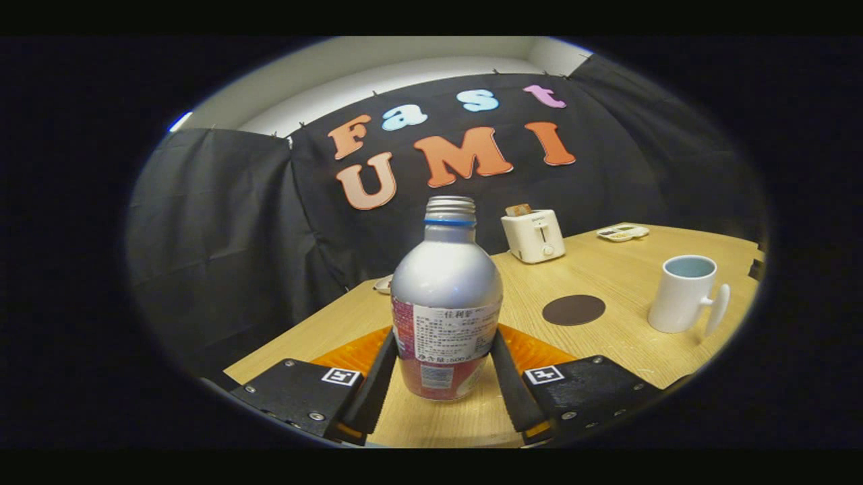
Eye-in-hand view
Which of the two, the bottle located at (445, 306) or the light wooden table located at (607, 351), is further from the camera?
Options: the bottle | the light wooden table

the light wooden table

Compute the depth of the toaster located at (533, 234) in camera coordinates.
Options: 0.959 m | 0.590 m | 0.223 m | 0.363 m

0.590 m

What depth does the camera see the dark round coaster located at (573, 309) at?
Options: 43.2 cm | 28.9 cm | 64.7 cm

28.9 cm

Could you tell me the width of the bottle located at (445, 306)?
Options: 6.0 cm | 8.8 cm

6.0 cm

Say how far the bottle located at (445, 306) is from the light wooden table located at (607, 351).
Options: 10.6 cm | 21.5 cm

21.5 cm

